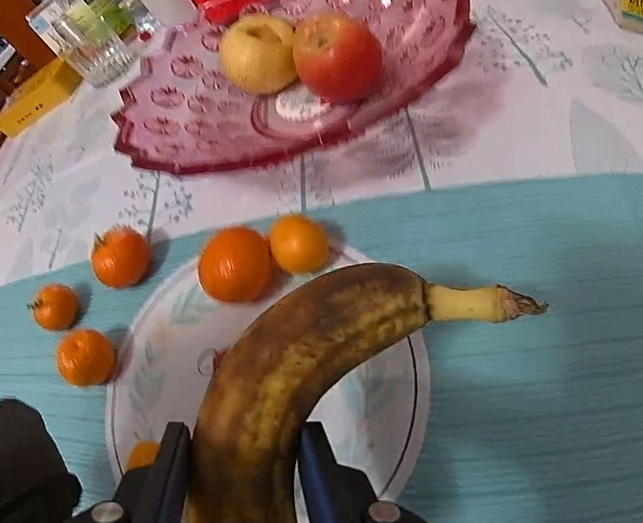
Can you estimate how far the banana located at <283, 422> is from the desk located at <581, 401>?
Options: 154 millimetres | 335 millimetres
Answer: 154 millimetres
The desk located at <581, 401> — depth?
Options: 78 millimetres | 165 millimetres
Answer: 165 millimetres
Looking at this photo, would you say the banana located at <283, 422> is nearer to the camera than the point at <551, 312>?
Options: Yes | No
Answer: Yes
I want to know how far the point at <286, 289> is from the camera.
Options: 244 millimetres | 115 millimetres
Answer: 244 millimetres
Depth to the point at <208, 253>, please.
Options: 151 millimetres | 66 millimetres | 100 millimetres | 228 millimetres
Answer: 228 millimetres
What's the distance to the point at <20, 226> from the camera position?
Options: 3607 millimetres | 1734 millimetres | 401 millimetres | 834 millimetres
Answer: 401 millimetres
